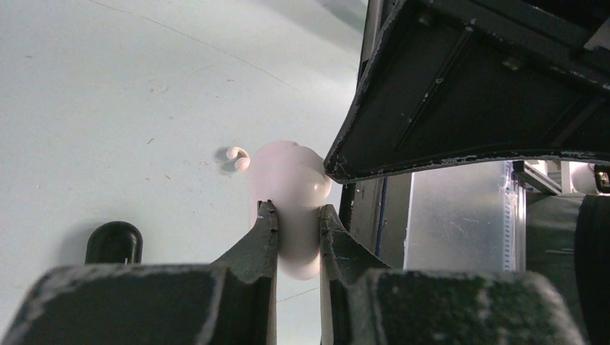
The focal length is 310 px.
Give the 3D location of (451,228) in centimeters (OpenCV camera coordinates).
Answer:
(26.2, 10.1, 56.1)

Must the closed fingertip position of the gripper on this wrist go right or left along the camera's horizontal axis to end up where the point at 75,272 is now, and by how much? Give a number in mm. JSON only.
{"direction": "left", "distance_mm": 24}

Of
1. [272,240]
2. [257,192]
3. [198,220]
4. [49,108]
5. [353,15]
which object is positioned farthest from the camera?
[353,15]

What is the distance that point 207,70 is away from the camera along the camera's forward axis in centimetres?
33.3

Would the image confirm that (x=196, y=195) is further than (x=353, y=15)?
No

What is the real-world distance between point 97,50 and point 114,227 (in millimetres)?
159

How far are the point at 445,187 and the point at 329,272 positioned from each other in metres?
0.552

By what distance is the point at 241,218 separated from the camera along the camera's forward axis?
13.25 inches

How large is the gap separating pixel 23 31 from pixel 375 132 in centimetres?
29.9

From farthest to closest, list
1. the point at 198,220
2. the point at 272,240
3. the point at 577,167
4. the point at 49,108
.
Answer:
the point at 577,167
the point at 198,220
the point at 49,108
the point at 272,240

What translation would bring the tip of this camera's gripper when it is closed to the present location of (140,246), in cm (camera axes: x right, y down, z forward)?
(-14.2, 4.4, 11.6)

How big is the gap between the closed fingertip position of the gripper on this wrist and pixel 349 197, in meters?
0.289

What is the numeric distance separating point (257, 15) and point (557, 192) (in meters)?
0.920

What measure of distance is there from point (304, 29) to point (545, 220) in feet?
2.654

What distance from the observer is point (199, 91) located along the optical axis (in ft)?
1.067

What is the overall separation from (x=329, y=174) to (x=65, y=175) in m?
0.237

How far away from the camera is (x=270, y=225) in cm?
11.4

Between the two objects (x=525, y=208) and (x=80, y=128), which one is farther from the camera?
(x=525, y=208)

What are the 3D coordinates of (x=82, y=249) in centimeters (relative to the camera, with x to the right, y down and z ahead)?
(-18.6, 6.3, 25.3)

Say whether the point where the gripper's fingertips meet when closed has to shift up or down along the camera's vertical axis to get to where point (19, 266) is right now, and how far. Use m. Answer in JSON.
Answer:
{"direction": "down", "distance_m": 0.051}

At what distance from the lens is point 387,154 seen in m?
0.124

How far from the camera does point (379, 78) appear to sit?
117 mm

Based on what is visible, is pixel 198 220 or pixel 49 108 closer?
pixel 49 108

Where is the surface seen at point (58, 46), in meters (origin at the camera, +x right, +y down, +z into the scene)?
(-0.210, -0.107, 0.259)

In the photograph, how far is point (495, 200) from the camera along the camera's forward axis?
67.5 cm

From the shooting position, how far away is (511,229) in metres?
0.705

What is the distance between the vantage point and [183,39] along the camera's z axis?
0.321 meters
